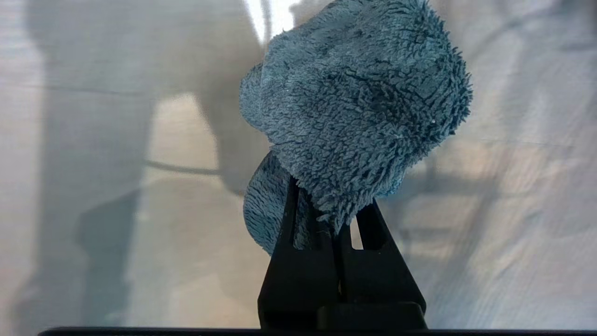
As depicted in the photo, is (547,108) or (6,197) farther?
(6,197)

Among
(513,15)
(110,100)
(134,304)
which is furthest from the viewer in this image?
(134,304)

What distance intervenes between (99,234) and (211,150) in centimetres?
15.5

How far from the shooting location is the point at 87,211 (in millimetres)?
300

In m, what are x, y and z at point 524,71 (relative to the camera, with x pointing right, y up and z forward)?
(0.167, 0.075, 0.223)

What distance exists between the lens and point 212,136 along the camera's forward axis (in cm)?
27.7

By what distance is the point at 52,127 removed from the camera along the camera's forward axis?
263 mm

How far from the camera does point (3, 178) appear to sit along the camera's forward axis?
280 millimetres

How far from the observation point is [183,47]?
0.242 metres

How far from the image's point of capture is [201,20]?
0.769 ft

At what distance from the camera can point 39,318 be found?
35.8 cm

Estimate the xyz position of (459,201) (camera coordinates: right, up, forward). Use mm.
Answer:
(140, -25, 265)

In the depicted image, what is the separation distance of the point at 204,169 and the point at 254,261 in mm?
122

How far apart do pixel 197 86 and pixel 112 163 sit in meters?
0.111

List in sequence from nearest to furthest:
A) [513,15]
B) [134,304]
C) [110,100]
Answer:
[513,15], [110,100], [134,304]

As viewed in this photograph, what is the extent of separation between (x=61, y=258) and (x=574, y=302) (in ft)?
1.785

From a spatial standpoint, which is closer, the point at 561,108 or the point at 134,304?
the point at 561,108

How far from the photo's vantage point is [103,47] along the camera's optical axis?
23.8 cm

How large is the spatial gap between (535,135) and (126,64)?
33.4 cm

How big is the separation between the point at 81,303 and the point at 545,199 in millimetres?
496

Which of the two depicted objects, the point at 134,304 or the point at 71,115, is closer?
the point at 71,115

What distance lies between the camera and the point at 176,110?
10.39 inches

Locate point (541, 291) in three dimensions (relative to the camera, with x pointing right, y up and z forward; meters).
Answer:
(0.248, -0.122, 0.308)
